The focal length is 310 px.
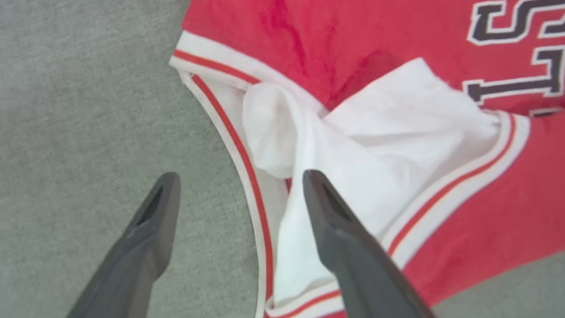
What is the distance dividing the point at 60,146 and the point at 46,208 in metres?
0.039

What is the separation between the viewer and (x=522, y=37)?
20.3 cm

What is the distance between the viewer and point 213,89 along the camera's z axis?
0.538ft

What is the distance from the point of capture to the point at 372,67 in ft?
0.598

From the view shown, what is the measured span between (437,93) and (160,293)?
20.2 cm

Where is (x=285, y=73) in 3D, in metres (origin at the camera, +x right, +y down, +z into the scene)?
(0.001, -0.047, 0.168)

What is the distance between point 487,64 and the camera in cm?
20.1

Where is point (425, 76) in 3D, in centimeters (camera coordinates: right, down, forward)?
(7.8, -4.6, 17.9)

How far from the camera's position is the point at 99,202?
0.180m

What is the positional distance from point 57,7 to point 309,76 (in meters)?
0.158

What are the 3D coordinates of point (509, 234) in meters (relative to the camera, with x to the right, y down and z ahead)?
(0.138, 0.046, 0.211)

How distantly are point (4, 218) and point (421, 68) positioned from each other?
263 mm

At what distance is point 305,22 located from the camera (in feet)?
0.550

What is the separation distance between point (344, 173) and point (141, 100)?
0.124 meters

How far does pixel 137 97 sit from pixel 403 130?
154mm

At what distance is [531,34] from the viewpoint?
0.203m

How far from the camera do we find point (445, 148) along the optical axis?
184 mm

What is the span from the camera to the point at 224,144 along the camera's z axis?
0.187 metres
